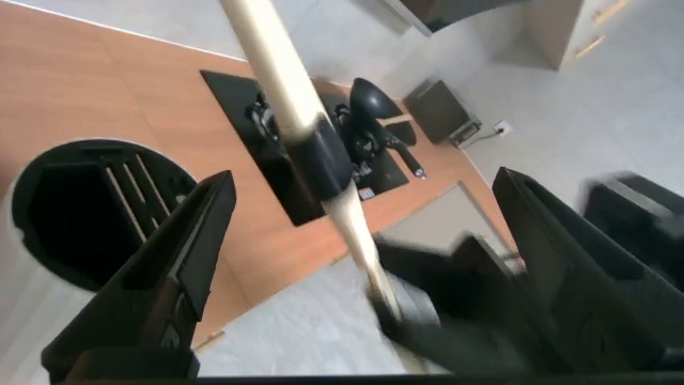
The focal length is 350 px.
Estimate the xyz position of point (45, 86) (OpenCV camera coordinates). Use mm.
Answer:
(-391, -147, 460)

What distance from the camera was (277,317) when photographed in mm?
1508

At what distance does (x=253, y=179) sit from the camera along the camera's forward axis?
2.199 feet

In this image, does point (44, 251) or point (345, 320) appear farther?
point (345, 320)

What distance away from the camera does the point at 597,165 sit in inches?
66.39

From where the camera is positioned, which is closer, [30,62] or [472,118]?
[30,62]

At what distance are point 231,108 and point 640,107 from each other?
1.831 meters

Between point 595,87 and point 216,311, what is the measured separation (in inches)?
76.58

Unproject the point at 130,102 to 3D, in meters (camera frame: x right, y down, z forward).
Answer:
(-0.333, -0.151, 0.553)

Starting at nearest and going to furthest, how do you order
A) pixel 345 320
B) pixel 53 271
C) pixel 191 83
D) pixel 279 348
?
1. pixel 53 271
2. pixel 191 83
3. pixel 279 348
4. pixel 345 320

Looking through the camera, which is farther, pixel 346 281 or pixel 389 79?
pixel 346 281

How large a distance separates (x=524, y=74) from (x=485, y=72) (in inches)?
7.43

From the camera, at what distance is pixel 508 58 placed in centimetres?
180.2

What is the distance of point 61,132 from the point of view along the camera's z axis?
44.2 cm

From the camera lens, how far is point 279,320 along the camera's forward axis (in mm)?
1514

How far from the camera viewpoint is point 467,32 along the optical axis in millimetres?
1452

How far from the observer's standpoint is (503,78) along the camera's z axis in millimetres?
1826

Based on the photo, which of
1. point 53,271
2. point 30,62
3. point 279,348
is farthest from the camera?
point 279,348

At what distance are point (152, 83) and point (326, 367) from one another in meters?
1.426

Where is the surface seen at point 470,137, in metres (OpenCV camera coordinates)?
(0.708, -0.322, 1.885)

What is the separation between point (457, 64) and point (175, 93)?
1452mm

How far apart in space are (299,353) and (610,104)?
184.3 centimetres

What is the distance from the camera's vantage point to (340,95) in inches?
47.70
